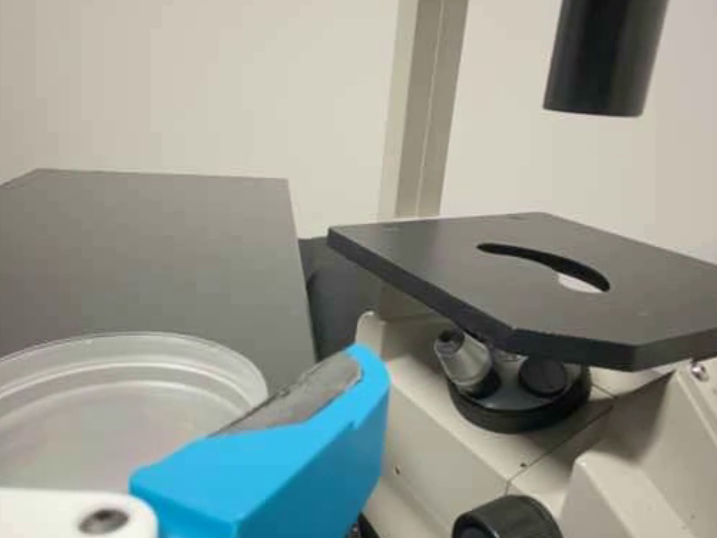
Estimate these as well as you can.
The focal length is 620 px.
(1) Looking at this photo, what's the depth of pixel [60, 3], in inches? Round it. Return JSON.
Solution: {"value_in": 37}
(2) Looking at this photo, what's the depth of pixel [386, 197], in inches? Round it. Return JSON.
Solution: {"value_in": 18}
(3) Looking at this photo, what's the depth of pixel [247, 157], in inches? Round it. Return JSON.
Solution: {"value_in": 42}
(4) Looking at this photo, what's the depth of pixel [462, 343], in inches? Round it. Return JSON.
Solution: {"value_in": 13}
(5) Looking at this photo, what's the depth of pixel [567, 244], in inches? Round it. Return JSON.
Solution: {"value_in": 15}
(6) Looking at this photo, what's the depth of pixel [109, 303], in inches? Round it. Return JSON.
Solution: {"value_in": 12}
